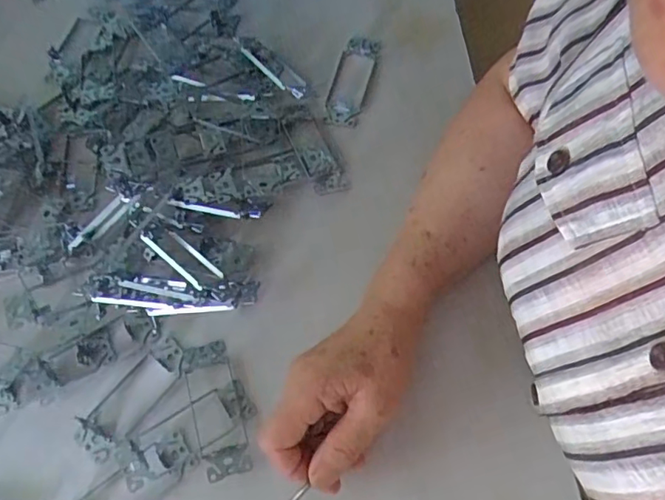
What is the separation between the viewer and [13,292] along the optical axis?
45.8 centimetres

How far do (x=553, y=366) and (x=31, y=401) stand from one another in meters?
0.399

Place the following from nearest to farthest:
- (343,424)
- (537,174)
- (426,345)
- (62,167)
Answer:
1. (537,174)
2. (343,424)
3. (426,345)
4. (62,167)

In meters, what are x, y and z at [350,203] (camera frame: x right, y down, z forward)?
(0.016, -0.043, 0.490)

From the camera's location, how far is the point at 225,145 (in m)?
0.501

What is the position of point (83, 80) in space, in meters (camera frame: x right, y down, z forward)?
(-0.258, -0.176, 0.560)

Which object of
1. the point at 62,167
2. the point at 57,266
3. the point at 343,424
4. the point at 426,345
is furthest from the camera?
the point at 62,167

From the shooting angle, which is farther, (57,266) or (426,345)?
(57,266)

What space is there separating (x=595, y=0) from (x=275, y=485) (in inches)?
15.07

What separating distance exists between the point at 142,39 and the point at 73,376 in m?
0.371

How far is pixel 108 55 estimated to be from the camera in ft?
1.913

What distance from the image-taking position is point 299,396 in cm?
35.1

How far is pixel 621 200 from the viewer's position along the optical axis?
0.257m

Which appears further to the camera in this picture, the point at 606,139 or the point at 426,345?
the point at 426,345

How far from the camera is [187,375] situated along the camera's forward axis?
0.435 metres

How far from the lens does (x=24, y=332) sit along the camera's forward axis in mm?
442

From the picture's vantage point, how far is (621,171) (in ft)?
0.840

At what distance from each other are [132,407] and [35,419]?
0.081 metres

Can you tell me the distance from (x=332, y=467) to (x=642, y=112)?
27.3 centimetres

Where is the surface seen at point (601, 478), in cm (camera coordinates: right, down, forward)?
(13.2, 11.2, 26.5)

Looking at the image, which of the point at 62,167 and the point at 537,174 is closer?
the point at 537,174

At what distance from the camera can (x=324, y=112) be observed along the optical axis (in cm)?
53.0

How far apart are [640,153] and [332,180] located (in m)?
0.284
